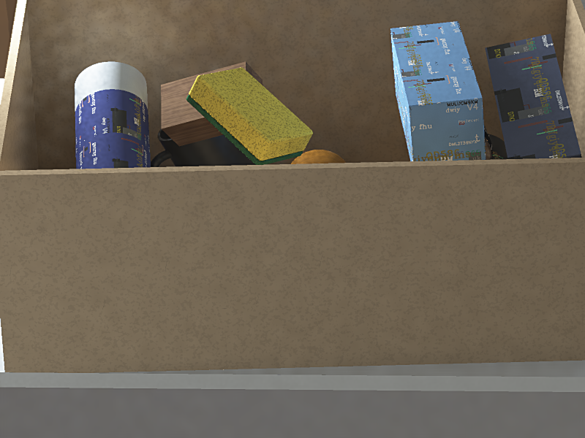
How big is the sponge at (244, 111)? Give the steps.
Real size ≈ 12.1 cm
Opposite edges: (203, 74), (294, 157)
Size in the image = √((294 − 203)² + (157 − 74)²) = 123 px
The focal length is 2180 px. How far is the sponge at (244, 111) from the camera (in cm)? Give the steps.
Depth = focal length × real size ÷ size in the image = 2180 × 12.1 ÷ 123 = 214.5 cm
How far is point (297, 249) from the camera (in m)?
2.040
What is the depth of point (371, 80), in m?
2.391
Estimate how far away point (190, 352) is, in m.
2.093
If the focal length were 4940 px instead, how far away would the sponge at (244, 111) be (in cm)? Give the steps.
Depth = focal length × real size ÷ size in the image = 4940 × 12.1 ÷ 123 = 486.0 cm
